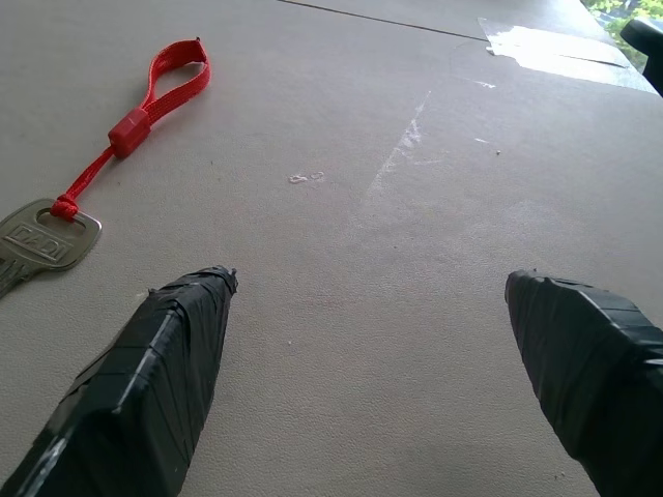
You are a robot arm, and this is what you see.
Please compute the straight-line distance between point 604,389 and point 199,203. Report lengths in centimetres. No need to be exact. 12 cm
Between the silver metal key at pixel 37,243 and point 575,89, what's the distance? Report lengths in centimetres. No need to be exact. 30 cm
Work out how far the silver metal key at pixel 37,243 is from the camera's viewpoint. Report lengths in centimetres. No need to be exact. 12 cm
Which is nearer to us in this shot, point 101,153 or point 311,440? point 311,440
Point 575,89 and point 604,389: which one is nearer to the camera? point 604,389
What's nearer the camera in this picture, point 199,203 or point 570,222? point 199,203
